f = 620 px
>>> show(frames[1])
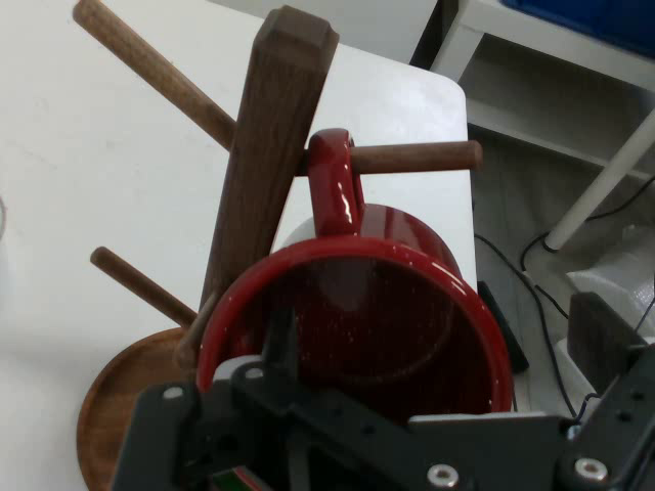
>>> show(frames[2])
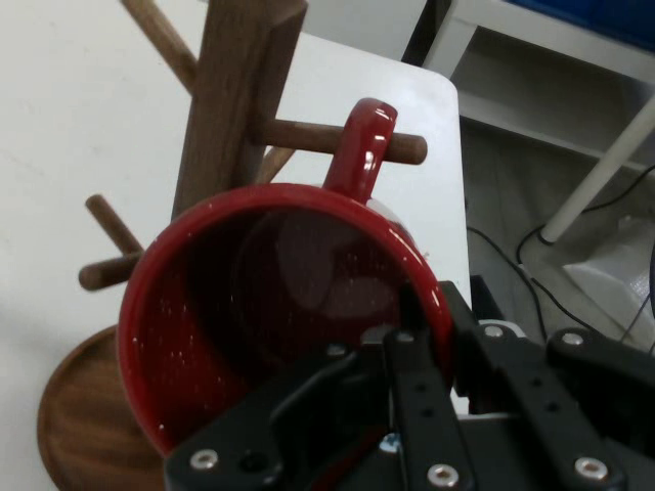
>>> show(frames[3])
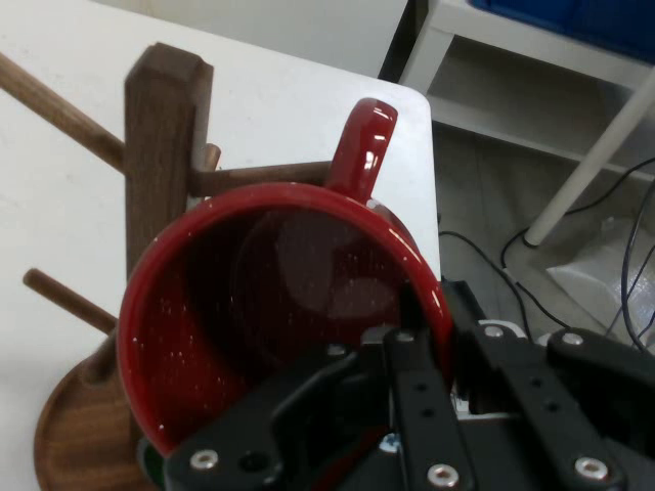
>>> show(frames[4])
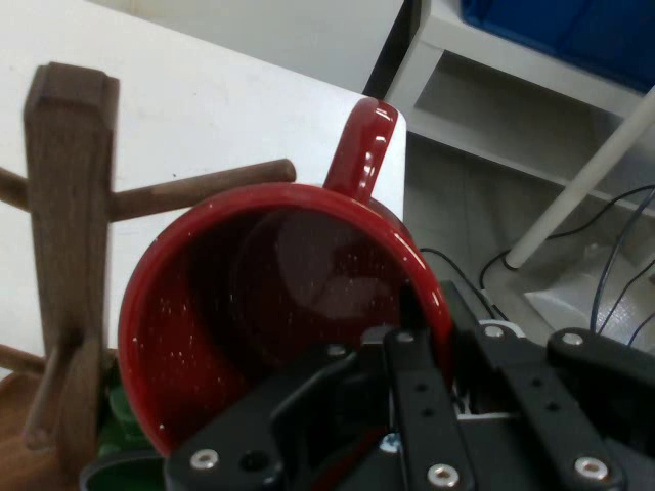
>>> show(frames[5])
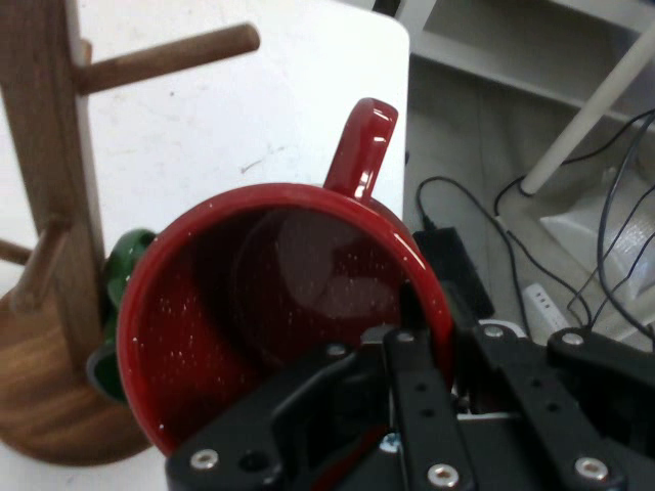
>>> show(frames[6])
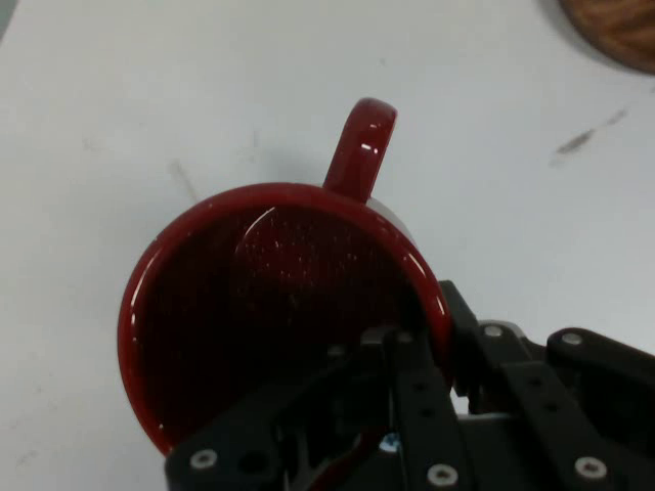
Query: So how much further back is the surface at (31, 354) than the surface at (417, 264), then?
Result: 18.1 cm
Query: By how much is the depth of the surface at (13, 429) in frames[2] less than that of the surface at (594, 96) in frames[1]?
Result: 103.4 cm
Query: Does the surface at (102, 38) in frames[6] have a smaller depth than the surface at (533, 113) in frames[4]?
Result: Yes
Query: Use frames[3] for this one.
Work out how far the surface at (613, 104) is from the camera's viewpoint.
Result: 144.9 cm
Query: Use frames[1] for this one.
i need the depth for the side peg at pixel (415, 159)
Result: 20.0 cm
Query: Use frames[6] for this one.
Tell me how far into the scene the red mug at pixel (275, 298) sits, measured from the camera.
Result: 23.9 cm
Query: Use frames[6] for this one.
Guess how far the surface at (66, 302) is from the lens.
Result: 35.1 cm
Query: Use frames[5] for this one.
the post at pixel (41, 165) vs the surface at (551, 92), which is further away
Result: The surface at (551, 92)
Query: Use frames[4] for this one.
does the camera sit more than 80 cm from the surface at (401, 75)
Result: Yes
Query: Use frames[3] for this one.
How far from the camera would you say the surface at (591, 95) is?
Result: 144.2 cm
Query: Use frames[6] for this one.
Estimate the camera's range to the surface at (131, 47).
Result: 36.5 cm
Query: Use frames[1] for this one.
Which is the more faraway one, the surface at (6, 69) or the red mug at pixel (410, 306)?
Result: The surface at (6, 69)
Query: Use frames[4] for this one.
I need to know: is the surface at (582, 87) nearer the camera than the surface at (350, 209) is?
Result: No
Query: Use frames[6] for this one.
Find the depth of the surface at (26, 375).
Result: 34.7 cm
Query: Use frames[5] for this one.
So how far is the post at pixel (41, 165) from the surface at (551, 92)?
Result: 117.9 cm
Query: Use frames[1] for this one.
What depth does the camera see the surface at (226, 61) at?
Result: 64.0 cm
